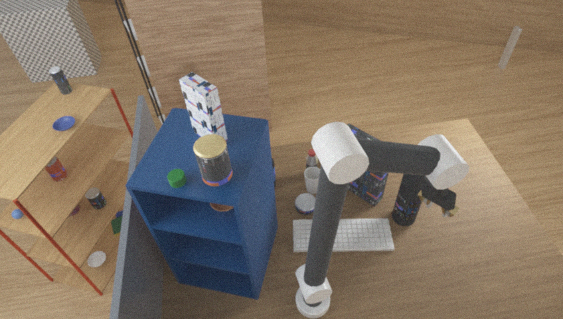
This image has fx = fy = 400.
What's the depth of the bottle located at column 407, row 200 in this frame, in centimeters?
138 centimetres
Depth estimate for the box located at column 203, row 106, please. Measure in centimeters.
94 centimetres
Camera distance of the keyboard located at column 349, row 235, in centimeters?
146 centimetres
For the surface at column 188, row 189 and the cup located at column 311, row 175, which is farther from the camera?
the cup located at column 311, row 175
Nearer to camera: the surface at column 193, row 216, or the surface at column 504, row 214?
the surface at column 193, row 216
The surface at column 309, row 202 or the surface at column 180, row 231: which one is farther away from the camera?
the surface at column 309, row 202
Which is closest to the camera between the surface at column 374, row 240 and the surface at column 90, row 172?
the surface at column 374, row 240
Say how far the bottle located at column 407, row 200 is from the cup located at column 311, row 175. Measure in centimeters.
39 centimetres
